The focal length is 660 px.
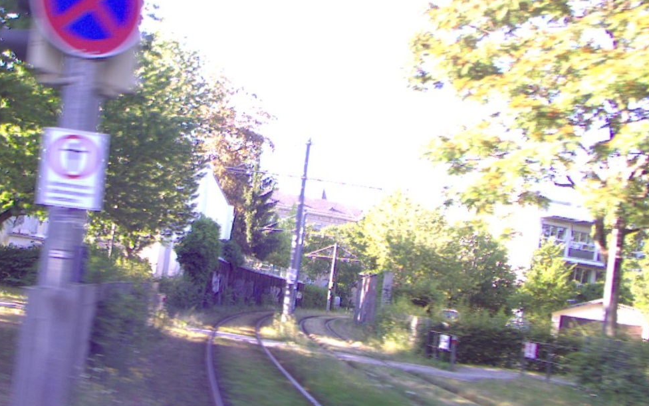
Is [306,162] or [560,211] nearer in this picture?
[306,162]

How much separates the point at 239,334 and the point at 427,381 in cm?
824

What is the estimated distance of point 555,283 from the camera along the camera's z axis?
46.5 metres

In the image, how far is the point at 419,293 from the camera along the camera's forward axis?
2936 cm

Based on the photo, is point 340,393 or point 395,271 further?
point 395,271

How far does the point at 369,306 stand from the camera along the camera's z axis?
32759mm

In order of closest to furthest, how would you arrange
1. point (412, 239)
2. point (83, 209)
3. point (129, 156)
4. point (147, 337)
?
point (83, 209) → point (147, 337) → point (129, 156) → point (412, 239)

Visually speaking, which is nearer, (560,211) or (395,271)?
(395,271)

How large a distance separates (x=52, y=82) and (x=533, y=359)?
2039cm

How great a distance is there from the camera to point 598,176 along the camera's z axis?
20359 mm

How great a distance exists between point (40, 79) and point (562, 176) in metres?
20.8

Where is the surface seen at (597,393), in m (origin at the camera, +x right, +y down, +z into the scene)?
(5.70, 3.94, 14.80)

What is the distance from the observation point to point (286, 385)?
1036 cm

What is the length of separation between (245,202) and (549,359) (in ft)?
125

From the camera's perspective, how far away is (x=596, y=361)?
15.5 meters

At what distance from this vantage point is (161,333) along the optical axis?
561 inches

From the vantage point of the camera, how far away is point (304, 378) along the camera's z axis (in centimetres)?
1166

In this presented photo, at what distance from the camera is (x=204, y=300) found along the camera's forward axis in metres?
31.3

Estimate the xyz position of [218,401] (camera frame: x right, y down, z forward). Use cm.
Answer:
(-138, 250, 835)

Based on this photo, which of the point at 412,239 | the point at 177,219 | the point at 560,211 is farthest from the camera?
the point at 560,211

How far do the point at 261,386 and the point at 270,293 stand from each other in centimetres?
5152

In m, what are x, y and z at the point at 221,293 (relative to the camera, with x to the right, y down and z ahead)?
(-6.42, 5.42, 40.40)

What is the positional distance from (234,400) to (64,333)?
5.28m
